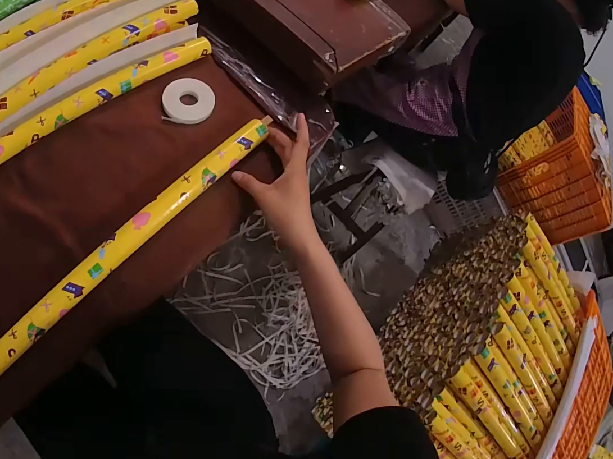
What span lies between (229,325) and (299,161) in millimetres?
858

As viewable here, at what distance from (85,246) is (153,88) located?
0.233 meters

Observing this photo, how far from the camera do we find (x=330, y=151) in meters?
1.482

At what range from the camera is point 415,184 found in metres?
0.921

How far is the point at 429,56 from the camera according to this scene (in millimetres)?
2103

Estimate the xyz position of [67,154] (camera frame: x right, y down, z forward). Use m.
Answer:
(-0.283, -0.093, 0.337)

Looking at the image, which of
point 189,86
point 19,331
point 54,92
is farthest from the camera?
point 189,86

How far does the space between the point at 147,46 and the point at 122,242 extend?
27.3 cm

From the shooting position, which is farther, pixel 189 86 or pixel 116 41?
pixel 189 86

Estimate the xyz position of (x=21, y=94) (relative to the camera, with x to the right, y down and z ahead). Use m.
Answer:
(-0.331, -0.168, 0.284)

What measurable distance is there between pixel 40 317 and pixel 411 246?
4.854ft

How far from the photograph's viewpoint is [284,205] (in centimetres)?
38.7

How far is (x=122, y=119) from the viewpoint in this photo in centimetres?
37.7

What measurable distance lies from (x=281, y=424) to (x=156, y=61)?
1.166 meters

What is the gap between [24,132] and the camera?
0.295m

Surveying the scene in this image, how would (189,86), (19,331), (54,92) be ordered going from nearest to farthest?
(19,331)
(54,92)
(189,86)

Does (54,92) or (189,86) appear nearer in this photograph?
(54,92)

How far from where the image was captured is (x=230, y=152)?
15.70 inches

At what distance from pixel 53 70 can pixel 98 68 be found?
0.059m

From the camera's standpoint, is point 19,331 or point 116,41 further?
point 116,41

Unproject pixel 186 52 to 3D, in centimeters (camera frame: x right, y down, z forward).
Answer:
(-15.5, -24.9, 41.3)

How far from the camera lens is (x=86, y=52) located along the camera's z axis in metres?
0.325

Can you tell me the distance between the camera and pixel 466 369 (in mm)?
519
